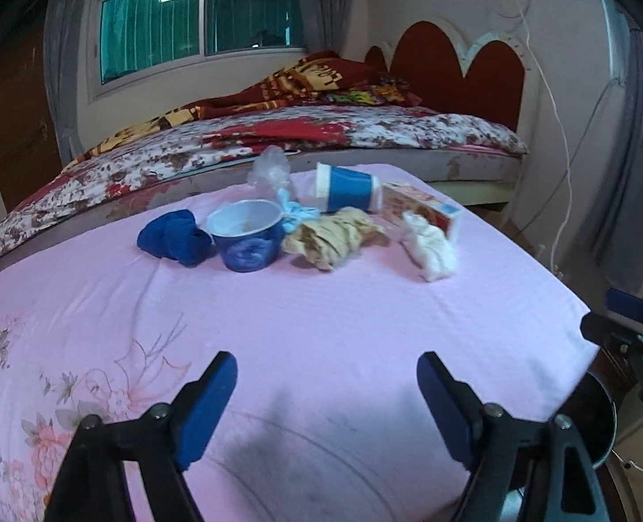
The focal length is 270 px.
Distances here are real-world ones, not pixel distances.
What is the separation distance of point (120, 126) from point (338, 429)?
6.981 ft

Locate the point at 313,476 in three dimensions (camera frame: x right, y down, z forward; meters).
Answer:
(-0.005, 0.128, 0.124)

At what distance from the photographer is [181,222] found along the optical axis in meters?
0.293

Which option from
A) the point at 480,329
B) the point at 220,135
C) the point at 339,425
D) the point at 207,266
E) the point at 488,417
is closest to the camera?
the point at 488,417

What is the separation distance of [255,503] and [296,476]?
0.032 metres

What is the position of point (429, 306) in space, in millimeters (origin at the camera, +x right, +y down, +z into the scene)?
(100, 41, 234)

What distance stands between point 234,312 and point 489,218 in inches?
43.30

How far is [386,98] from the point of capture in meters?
1.229

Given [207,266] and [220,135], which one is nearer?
[207,266]

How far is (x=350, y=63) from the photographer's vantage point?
4.040ft

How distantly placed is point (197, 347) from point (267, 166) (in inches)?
10.92

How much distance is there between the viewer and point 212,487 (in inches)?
4.42

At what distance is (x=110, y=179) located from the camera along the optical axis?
429mm

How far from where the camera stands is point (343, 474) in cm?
12.4

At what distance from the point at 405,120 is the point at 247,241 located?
64.6cm

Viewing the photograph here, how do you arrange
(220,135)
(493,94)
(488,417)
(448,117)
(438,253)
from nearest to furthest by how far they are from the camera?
(488,417)
(438,253)
(220,135)
(448,117)
(493,94)

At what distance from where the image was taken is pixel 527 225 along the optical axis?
36.05 inches

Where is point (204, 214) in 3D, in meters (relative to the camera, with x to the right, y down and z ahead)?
(-0.187, -0.078, 0.404)

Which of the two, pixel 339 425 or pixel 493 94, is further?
pixel 493 94

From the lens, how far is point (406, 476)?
0.393 feet

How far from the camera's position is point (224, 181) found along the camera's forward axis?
52.1 cm

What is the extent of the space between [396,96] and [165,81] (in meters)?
1.514

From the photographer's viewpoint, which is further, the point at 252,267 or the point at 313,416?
the point at 252,267
